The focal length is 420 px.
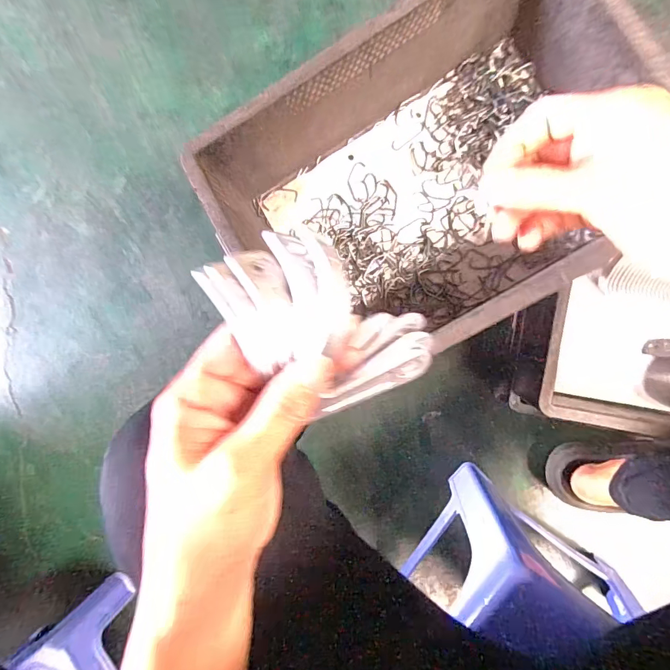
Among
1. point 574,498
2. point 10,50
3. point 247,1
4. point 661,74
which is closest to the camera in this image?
point 661,74

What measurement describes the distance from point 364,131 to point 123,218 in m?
0.54

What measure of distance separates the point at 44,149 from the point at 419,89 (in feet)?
2.47

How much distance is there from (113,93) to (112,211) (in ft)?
0.72

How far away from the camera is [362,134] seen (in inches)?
16.85

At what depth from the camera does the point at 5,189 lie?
80.2 centimetres

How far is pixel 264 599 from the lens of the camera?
0.30 metres

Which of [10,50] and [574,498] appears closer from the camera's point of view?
[574,498]

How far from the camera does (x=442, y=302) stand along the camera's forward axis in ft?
1.36

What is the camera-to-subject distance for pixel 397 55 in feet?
1.17

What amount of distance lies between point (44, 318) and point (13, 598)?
0.55 m

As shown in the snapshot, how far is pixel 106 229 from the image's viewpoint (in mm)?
772

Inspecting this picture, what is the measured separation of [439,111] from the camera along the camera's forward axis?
41.9 centimetres

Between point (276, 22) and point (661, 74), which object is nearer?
point (661, 74)

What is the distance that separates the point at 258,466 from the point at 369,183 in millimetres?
342

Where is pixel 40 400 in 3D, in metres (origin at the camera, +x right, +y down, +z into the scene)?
(-0.551, 0.123, 0.781)

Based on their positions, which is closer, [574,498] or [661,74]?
[661,74]

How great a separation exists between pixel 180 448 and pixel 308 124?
1.049 feet

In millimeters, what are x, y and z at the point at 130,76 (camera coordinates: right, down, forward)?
(-374, -473, 763)

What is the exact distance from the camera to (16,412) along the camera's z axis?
2.554 ft

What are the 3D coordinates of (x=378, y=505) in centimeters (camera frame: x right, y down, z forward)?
(6.9, 26.8, 65.7)

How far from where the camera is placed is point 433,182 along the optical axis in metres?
0.42

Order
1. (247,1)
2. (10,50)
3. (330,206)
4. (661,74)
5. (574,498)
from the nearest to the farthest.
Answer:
(661,74) → (330,206) → (574,498) → (247,1) → (10,50)
